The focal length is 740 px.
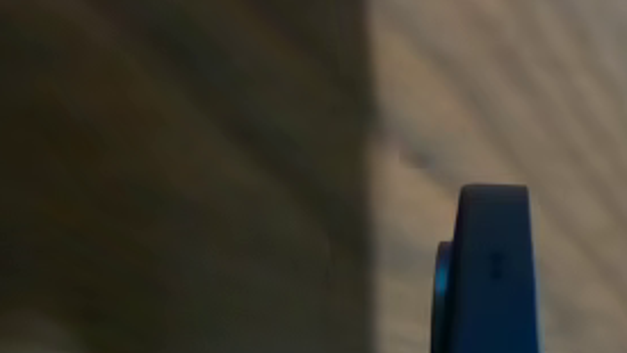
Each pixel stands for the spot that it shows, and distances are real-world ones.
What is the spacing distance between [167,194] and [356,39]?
3.9 cm

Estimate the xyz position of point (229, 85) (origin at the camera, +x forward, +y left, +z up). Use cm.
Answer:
(10.9, 1.1, 1.3)

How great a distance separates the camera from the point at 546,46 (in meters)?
0.155

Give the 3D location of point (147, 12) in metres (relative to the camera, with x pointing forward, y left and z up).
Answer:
(0.099, 0.020, 0.020)

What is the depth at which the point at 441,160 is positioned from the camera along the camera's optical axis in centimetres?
14.2

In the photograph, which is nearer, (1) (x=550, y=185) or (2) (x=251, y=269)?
(2) (x=251, y=269)

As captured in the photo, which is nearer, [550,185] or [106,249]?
[106,249]

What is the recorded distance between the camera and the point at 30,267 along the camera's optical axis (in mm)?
98

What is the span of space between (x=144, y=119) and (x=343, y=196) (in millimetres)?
39

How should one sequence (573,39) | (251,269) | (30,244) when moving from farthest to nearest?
(573,39) → (251,269) → (30,244)

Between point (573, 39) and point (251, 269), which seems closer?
point (251, 269)

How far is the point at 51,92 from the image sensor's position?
0.310ft

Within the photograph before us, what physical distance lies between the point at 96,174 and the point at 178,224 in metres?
0.014

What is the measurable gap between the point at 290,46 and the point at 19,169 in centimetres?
4.0

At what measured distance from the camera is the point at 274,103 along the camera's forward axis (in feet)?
0.376

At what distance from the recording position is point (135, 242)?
4.19 inches

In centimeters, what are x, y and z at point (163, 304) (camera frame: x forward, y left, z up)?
(11.1, 2.0, -1.8)

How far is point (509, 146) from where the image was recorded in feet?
0.510

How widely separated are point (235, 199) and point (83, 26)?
3.3 centimetres

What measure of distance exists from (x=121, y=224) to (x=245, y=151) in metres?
0.020

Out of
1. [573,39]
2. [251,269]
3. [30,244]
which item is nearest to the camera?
[30,244]

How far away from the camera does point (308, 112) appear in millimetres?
119

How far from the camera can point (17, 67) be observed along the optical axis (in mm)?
91
